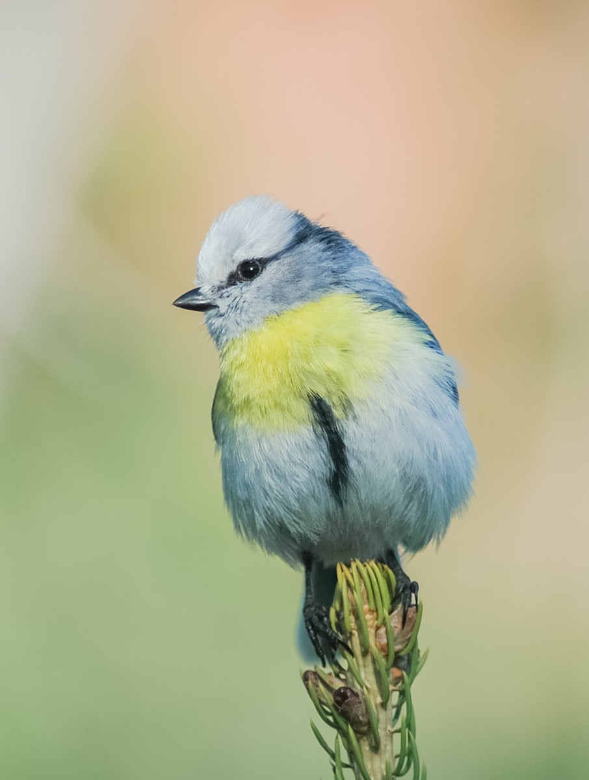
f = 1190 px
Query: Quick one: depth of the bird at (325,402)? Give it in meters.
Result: Roughly 0.214 m.
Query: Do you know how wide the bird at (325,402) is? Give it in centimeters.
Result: Roughly 4.7 cm.
